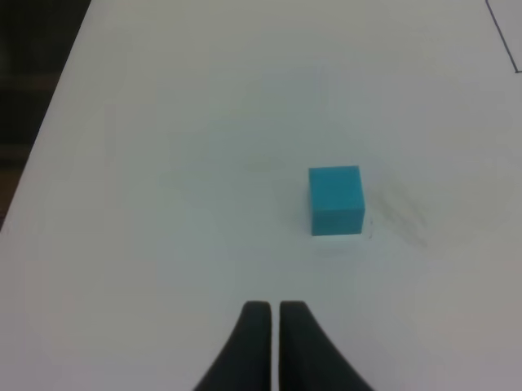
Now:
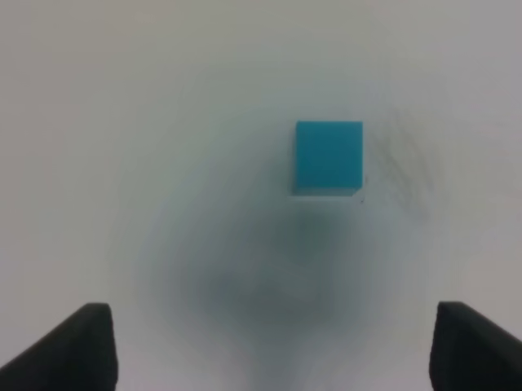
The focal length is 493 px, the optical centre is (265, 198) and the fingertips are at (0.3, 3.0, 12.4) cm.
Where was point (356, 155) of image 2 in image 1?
[357, 186]
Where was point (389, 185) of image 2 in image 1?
[390, 224]
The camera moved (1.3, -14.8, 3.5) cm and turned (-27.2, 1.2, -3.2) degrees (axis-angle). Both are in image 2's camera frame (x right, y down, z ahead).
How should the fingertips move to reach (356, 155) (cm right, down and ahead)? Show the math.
In image 1: (357, 186)
Lens distortion: small
Without the rotation = (357, 186) rotated by (27.2, -1.2, 3.2) degrees = (366, -64)
Parallax in y = -64 - 155 = -219 px
Pixels from centre = -64 - 198 = -262 px
Depth = (focal length · move down - pixels from centre · move ahead) / parallax = (493 · (-14.8) - (-262) · 3.5) / (-219) = (-7296.4 - (-917)) / (-219) = -6379.4 / (-219) = 29.1 cm
Right of the camera = (x - centre x) · depth / focal length = (356 - 265) · 29.1 / 493 = 5.4 cm
Down from the camera = (y - centre y) · depth / focal length = (155 - 198) · 29.1 / 493 = -2.5 cm
Offset = (right, down, depth) - fingertips = (5.4, -2.5, 29.1) - (0.3, 3.0, 12.4) = (5.1, -5.5, 16.7) cm
Would closing now pinch that exact spot? no
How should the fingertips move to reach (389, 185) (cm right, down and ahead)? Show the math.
In image 1: (390, 224)
Lens distortion: small
Without the rotation = (390, 224) rotated by (27.2, -1.2, 3.2) degrees = (395, -15)
Parallax in y = -15 - 185 = -200 px
Pixels from centre = -15 - 198 = -213 px
Depth = (focal length · move down - pixels from centre · move ahead) / parallax = (493 · (-14.8) - (-213) · 3.5) / (-200) = (-7296.4 - (-745.5)) / (-200) = -6550.9 / (-200) = 32.8 cm
Right of the camera = (x - centre x) · depth / focal length = (389 - 265) · 32.8 / 493 = 8.2 cm
Down from the camera = (y - centre y) · depth / focal length = (185 - 198) · 32.8 / 493 = -0.9 cm
Offset = (right, down, depth) - fingertips = (8.2, -0.9, 32.8) - (0.3, 3.0, 12.4) = (7.9, -3.9, 20.4) cm
Would closing now pinch that exact spot? no
